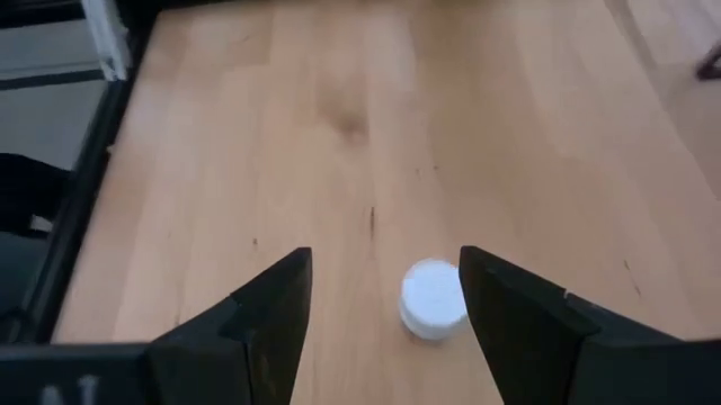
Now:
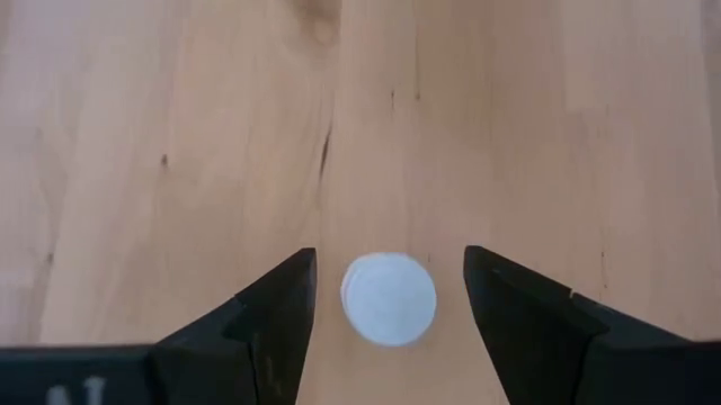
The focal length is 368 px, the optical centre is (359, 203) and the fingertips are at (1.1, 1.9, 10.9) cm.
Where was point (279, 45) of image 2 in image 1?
[328, 149]
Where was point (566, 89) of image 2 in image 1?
[552, 143]
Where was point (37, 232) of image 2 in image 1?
[169, 300]
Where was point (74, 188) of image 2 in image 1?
[194, 267]
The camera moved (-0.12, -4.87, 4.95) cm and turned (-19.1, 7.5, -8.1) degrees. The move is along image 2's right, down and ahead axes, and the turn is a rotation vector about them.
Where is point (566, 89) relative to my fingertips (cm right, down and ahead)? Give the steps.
Same point in image 1: (552, 143)
Lens distortion: small
Without the rotation = (552, 143) rotated by (19.1, -7.5, 8.1) degrees = (526, 41)
Shift in y = 41 - 89 = -48 px
Pixels from centre = 41 - 203 = -162 px
Depth = (focal length · move down - pixels from centre · move ahead) / shift = (368 · (-4.87) - (-162) · 4.95) / (-48) = (-1792.16 - (-801.9)) / (-48) = -990.26 / (-48) = 20.6 cm
Right of the camera ≈ 11.7 cm
Down from the camera ≈ -6.5 cm
Offset = (right, down, depth) - fingertips = (11.7, -6.5, 20.6) - (1.1, 1.9, 10.9) = (10.6, -8.4, 9.7) cm
Between the fingers? no
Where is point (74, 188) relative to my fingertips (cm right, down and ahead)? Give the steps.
Same point in image 1: (194, 267)
Lens distortion: small
Without the rotation = (194, 267) rotated by (19.1, -7.5, 8.1) degrees = (131, 114)
Shift in y = 114 - 188 = -74 px
Pixels from centre = 114 - 203 = -89 px
Depth = (focal length · move down - pixels from centre · move ahead) / shift = (368 · (-4.87) - (-89) · 4.95) / (-74) = (-1792.16 - (-440.55)) / (-74) = -1351.61 / (-74) = 18.3 cm
Right of the camera ≈ -14.4 cm
Down from the camera ≈ -0.8 cm
Offset = (right, down, depth) - fingertips = (-14.4, -0.8, 18.3) - (1.1, 1.9, 10.9) = (-15.5, -2.7, 7.4) cm
Between the fingers? no
